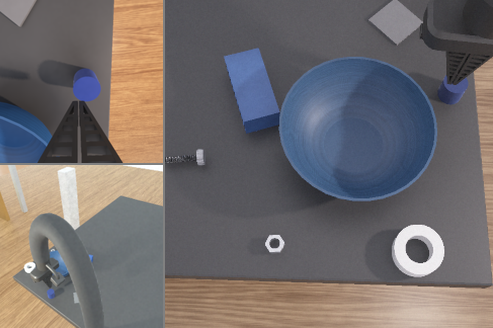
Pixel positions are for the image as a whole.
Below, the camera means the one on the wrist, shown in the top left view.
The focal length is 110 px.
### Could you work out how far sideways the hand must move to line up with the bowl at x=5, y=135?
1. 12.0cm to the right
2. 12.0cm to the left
2.

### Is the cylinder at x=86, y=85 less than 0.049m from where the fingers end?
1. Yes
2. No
1.

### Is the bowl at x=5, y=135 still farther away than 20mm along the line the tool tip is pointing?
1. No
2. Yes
2.

